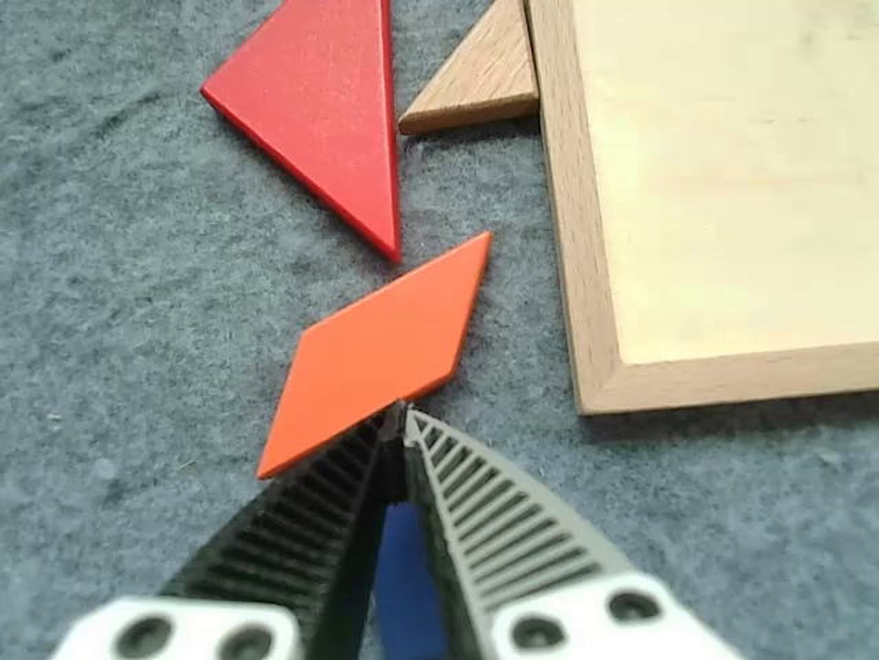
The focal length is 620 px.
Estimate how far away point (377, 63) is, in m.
0.153
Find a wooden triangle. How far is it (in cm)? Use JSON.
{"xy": [482, 84], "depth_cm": 14.9}
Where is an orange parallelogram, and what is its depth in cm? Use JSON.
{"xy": [379, 354], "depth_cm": 13.8}
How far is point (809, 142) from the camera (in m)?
0.145
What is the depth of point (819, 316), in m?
0.135
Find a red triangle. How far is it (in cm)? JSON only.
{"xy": [323, 103], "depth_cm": 15.2}
